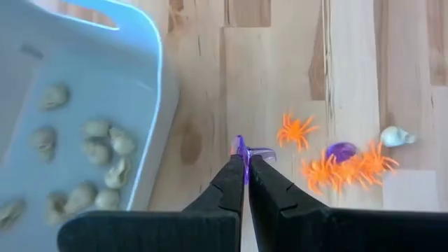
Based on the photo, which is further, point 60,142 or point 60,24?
point 60,142

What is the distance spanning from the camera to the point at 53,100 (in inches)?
7.31

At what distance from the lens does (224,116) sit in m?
0.19

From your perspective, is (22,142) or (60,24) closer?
(60,24)

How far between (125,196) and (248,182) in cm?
13.0

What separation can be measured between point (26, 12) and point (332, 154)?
0.24 metres

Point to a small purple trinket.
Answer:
[240,148]

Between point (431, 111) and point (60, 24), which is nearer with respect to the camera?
point (60, 24)

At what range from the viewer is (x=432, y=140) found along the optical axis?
7.22 inches

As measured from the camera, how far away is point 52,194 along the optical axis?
18.1 centimetres

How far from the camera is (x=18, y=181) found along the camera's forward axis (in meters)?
0.18

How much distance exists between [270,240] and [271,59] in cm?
15.4

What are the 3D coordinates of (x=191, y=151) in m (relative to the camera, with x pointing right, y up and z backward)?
(-0.028, -0.019, -0.185)

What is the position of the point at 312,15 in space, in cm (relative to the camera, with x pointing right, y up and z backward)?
(7.4, 9.6, -19.2)

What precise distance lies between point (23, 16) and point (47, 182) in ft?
0.41

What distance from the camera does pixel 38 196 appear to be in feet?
0.59

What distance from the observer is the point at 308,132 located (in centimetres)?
18.5

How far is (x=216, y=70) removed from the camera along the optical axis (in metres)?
0.19
